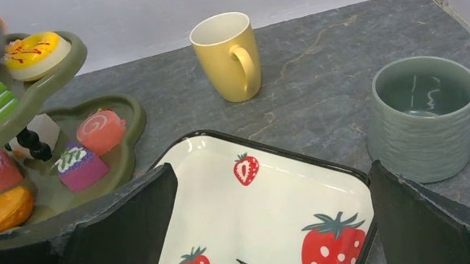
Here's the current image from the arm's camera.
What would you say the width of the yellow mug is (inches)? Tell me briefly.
The true width of the yellow mug is 2.9 inches.
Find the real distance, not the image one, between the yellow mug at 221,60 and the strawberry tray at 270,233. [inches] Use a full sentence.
The distance separating the yellow mug at 221,60 and the strawberry tray at 270,233 is roughly 8.6 inches.
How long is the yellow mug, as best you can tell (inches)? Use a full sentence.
The span of the yellow mug along its longest direction is 4.7 inches.
